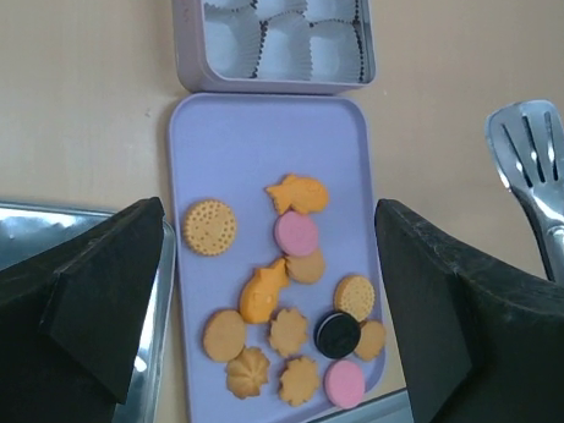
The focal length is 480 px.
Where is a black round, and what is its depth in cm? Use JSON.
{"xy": [337, 334], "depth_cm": 46.3}
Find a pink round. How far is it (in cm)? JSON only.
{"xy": [345, 380], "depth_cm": 46.9}
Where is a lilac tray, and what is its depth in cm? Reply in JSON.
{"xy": [236, 144], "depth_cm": 44.2}
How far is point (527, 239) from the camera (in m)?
0.695
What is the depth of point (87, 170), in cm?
36.9
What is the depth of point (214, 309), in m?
0.413
